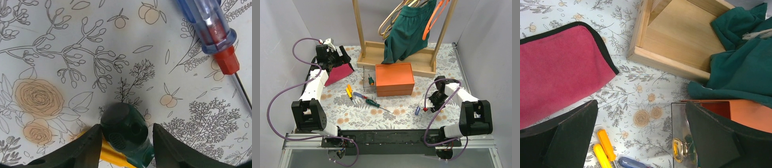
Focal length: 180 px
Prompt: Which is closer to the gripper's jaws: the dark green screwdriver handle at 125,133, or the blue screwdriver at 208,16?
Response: Closest is the dark green screwdriver handle.

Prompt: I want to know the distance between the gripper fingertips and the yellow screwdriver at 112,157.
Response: It's 1.3 inches.

